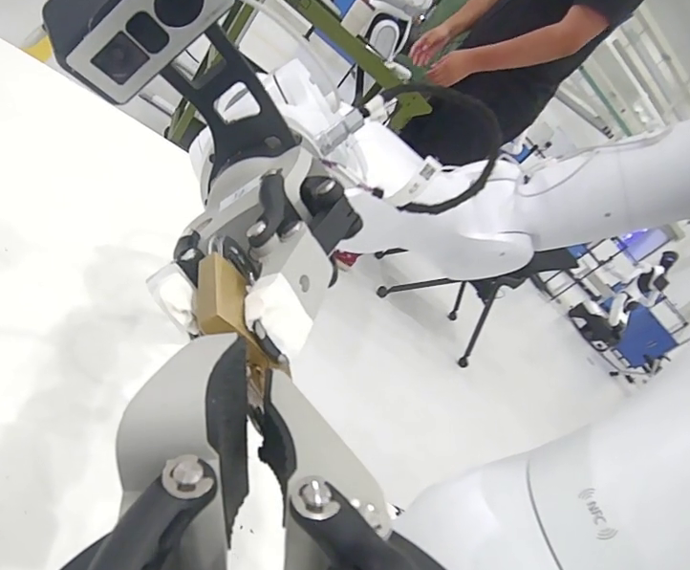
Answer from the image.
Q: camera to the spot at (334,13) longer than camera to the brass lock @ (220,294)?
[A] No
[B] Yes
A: B
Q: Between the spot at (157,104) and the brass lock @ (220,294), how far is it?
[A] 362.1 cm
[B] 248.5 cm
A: B
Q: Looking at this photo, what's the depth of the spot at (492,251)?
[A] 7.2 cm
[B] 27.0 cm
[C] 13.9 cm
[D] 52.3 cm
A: D
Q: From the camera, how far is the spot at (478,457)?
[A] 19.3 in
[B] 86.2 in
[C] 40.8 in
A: B
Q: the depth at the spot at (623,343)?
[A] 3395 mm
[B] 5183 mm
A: B
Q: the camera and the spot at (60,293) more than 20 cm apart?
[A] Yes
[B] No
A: A
